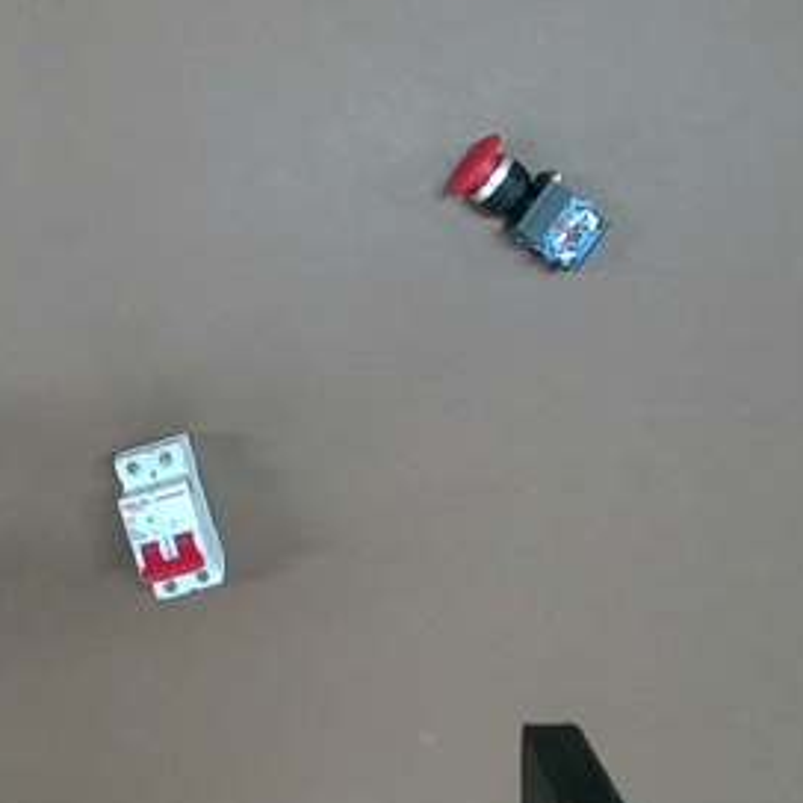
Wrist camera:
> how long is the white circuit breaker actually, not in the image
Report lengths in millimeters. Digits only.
77
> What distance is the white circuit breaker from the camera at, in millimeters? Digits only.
564
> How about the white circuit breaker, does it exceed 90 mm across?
no
